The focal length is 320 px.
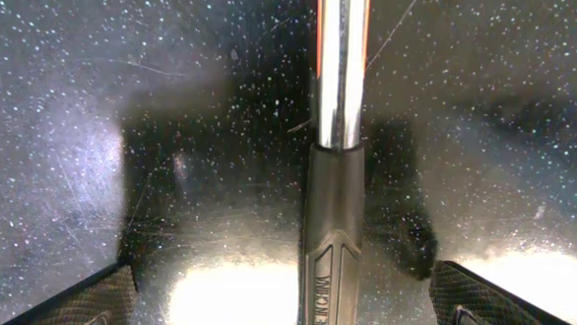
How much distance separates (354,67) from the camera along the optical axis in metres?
0.072

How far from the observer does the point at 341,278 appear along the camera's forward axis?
88 mm

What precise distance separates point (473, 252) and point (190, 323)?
0.092 metres

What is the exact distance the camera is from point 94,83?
2.99 inches

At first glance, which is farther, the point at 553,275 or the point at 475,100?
the point at 553,275

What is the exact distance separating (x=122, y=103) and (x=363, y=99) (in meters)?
0.059

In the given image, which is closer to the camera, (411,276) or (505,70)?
(505,70)

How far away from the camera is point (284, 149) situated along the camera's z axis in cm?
8.4

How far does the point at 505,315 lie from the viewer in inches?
2.71

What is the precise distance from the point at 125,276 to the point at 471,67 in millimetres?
107

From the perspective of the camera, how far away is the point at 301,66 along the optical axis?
0.254ft

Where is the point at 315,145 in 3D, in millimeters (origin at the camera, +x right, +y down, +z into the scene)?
(7, -4, 80)

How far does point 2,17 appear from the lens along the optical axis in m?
0.070

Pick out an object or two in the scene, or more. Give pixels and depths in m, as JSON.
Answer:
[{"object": "tool handle", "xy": [329, 245], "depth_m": 0.085}]

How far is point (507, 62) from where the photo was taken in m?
0.080

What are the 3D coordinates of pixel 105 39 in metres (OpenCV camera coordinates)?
(-0.042, -0.028, 0.073)

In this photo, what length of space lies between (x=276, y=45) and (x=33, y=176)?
72 mm
